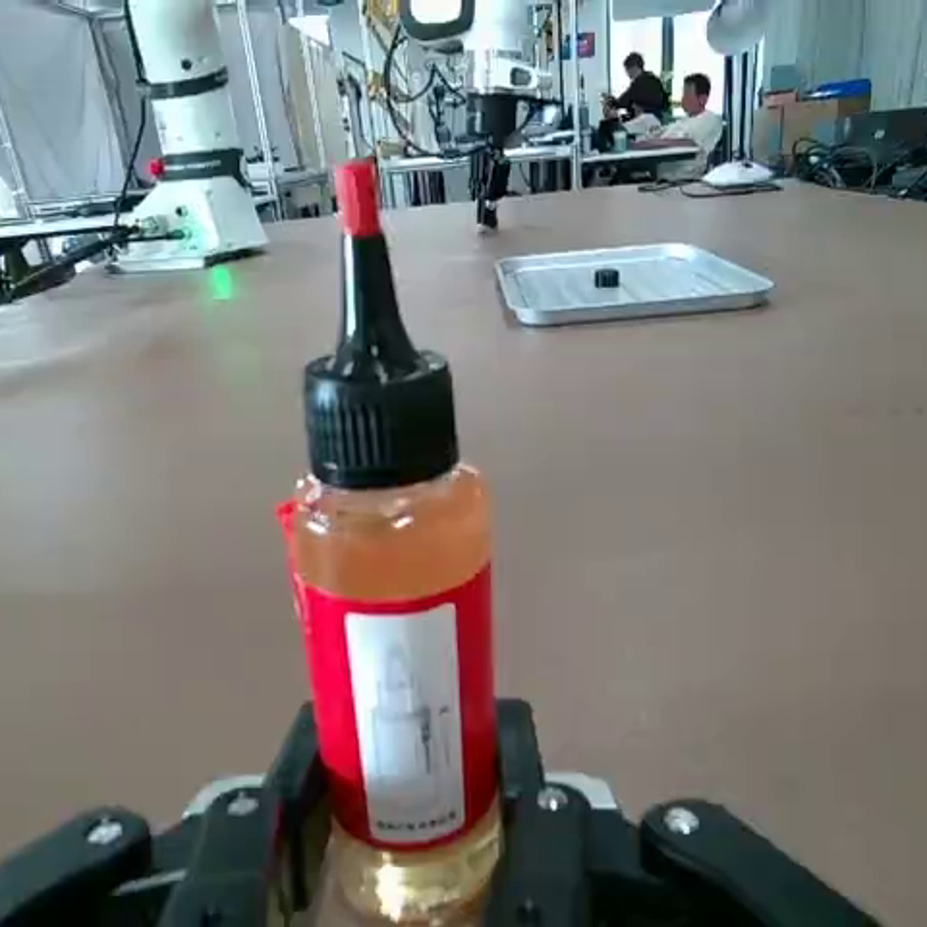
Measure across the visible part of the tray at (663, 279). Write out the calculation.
Physical span ≈ 20.4 cm
Opposite edges: (502, 293), (754, 272)
Span in pixels = √((754 − 502)² + (293 − 272)²) = 253 px
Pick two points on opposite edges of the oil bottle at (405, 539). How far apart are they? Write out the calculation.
Physical span ≈ 3.0 cm
Opposite edges: (290, 556), (489, 528)
Span in pixels = √((489 − 290)² + (556 − 528)²) = 201 px
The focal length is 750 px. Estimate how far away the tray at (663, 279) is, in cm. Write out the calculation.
Depth = focal length × physical span / span in pixels = 750 × 20.4 / 253 = 60.5 cm
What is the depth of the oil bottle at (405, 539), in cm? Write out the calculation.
Depth = focal length × physical span / span in pixels = 750 × 3.0 / 201 = 11.2 cm
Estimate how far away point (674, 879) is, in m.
0.094
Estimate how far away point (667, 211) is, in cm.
115.2
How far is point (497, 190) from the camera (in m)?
1.006
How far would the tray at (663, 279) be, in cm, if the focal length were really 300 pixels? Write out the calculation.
Depth = focal length × physical span / span in pixels = 300 × 20.4 / 253 = 24.2 cm
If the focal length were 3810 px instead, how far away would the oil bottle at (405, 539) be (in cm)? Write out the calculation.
Depth = focal length × physical span / span in pixels = 3810 × 3.0 / 201 = 56.9 cm
